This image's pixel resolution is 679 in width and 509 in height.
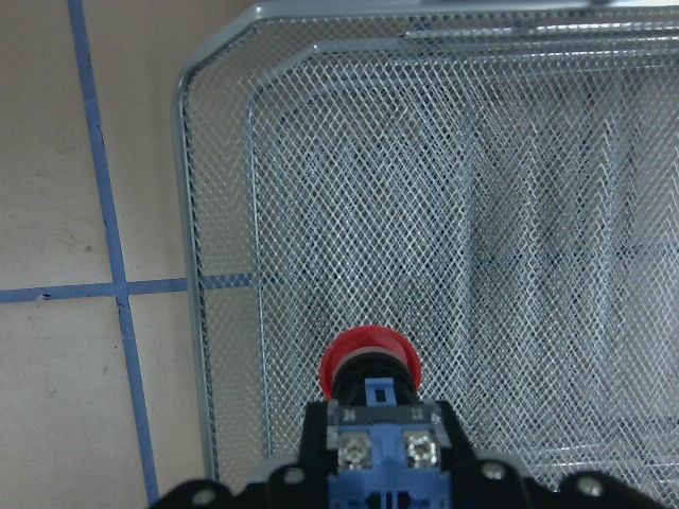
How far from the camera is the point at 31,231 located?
36.3 cm

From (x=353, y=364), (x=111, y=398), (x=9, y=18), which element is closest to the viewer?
(x=353, y=364)

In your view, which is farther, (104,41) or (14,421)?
(14,421)

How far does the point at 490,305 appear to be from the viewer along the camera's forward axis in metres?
0.373

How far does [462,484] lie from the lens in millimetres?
114

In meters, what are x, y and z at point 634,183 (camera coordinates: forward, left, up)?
(0.358, -0.213, 0.051)

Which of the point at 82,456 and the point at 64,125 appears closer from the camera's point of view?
the point at 64,125

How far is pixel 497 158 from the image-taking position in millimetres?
353

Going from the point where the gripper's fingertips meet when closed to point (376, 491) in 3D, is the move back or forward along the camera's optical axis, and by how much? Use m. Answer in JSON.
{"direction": "back", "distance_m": 0.037}

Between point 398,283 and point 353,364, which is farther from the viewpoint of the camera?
point 398,283

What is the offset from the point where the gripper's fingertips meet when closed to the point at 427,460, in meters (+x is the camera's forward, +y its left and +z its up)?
(-0.035, -0.010, 0.005)

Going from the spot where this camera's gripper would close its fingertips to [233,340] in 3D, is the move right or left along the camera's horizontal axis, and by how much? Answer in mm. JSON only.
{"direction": "left", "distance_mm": 95}

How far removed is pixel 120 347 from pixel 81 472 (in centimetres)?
11.6

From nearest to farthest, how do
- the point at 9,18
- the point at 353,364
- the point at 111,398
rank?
1. the point at 353,364
2. the point at 9,18
3. the point at 111,398

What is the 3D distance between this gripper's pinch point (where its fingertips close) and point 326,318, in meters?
0.214

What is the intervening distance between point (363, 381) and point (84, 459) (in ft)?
1.116

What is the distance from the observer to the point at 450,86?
341mm

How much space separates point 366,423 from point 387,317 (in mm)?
239

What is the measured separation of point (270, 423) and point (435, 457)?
0.293 m

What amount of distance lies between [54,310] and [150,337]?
0.074 metres

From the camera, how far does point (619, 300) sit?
0.374m

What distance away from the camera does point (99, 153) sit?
35.3 cm

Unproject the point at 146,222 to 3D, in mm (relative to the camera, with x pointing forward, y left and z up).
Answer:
(363, 143, 24)

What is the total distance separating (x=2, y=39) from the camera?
0.338m

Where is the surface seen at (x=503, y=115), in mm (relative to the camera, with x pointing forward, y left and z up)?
(346, -113, 98)

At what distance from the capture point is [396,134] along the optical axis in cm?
34.7

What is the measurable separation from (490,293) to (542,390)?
0.091m
